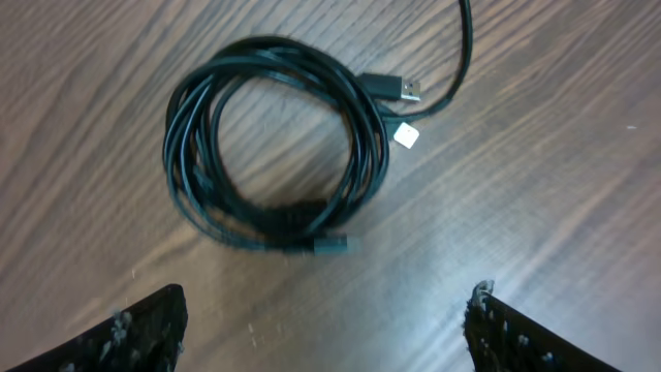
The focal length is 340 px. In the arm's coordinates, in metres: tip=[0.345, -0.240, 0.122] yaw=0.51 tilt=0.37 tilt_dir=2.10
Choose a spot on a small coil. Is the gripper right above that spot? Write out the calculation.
Small coil: at (182, 155)
Where the gripper would land: (331, 224)
Gap right in the picture: about -0.093 m
Gap up in the picture: about 0.041 m
Picture right, in the arm's axes = (cos(yaw), sin(yaw)) = (cos(0.51), sin(0.51)) = (0.873, 0.488)
Picture up, in the arm's axes = (-sin(yaw), cos(yaw)) = (-0.488, 0.873)
Move = gap right * picture right + gap up * picture up = -0.093 * (0.873, 0.488) + 0.041 * (-0.488, 0.873) = (-0.101, -0.010) m
Goal = tip + move = (0.345, -0.240) + (-0.101, -0.010) = (0.244, -0.250) m
Distance to move = sqrt((-0.101)^2 + (-0.010)^2) = 0.101 m
Lined up (within 0.02 m)? 0.101 >= 0.02, so no
